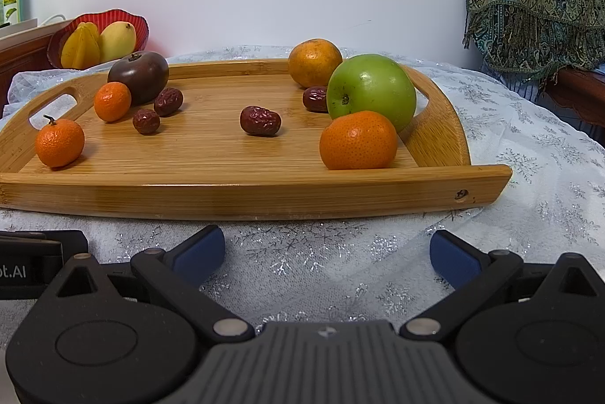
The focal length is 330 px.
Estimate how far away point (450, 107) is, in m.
0.209
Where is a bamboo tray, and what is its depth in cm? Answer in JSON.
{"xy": [271, 175], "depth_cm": 15.1}
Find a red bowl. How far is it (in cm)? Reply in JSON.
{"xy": [60, 39], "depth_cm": 46.0}
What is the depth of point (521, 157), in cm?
23.3
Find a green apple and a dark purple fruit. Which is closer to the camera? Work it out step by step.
Green apple: at (367, 81), depth: about 19.4 cm
Dark purple fruit: at (257, 121), depth: about 21.9 cm
Depths: 19.4 < 21.9
Closer to the camera: green apple
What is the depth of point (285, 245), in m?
0.150
